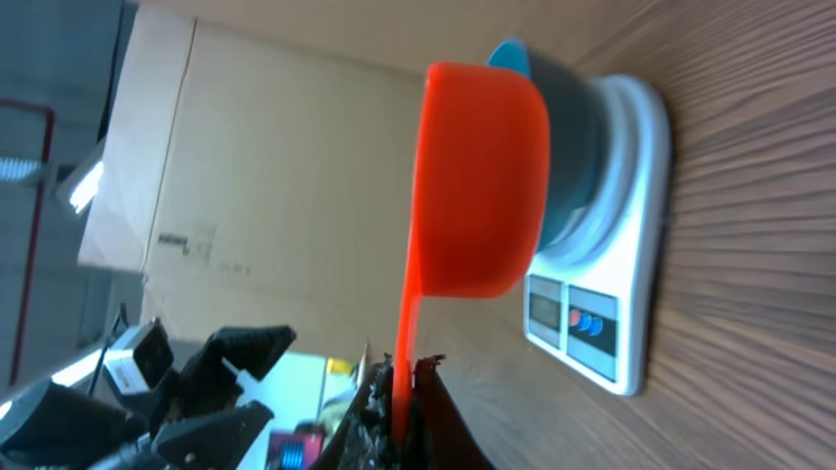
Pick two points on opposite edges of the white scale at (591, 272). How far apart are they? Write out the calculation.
Physical size ≈ 21.3 cm
Opposite edges: (578, 370), (617, 75)
Size in pixels = √((617 - 578)² + (370 - 75)²) = 298 px
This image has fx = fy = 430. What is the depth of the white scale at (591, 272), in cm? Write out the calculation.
Depth = focal length · physical size / size in pixels = 430 · 21.3 / 298 = 30.7 cm
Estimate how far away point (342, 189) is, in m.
1.096
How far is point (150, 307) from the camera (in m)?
1.106
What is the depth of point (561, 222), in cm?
28.0
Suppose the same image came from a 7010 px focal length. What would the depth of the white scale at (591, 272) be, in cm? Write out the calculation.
Depth = focal length · physical size / size in pixels = 7010 · 21.3 / 298 = 501.1 cm
